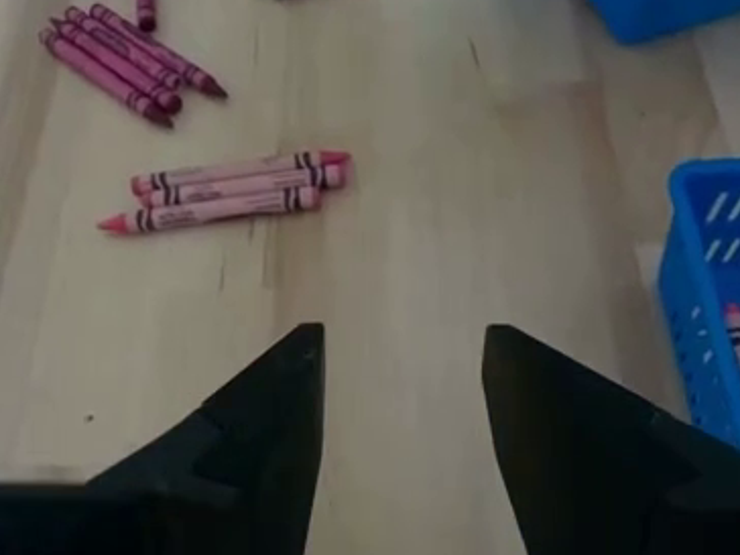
(1) Which vertical direction, in this photo, should the gripper move to put distance between itself and the maroon crayon @ 198,78?
Solution: Down
(2) Toward the pink crayon @ 293,200, does the maroon crayon @ 198,78 need to move up or down in the image?
Solution: Down
(3) Which sideways direction is toward the maroon crayon @ 198,78 for the gripper, left or right?
Solution: Left
(4) Horizontally, is the pink crayon @ 293,200 to the left or right of the gripper in the frame?
Solution: Left
